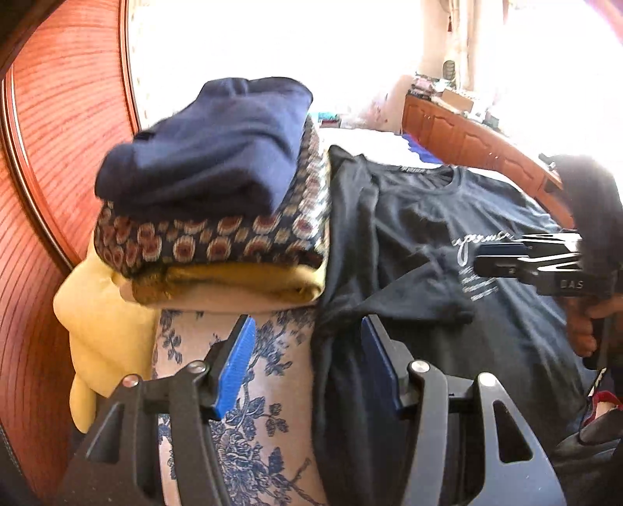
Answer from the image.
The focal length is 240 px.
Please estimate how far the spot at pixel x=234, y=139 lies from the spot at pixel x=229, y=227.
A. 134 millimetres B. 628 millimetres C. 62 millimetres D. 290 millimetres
C. 62 millimetres
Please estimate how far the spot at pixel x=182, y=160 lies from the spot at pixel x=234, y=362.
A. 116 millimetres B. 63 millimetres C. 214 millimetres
A. 116 millimetres
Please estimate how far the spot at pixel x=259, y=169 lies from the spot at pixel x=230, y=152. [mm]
24 millimetres
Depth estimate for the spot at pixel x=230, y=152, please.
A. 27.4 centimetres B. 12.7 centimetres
B. 12.7 centimetres
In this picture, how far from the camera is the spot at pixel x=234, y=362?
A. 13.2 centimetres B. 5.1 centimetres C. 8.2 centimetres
C. 8.2 centimetres
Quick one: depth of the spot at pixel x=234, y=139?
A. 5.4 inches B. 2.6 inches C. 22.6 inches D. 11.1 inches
A. 5.4 inches
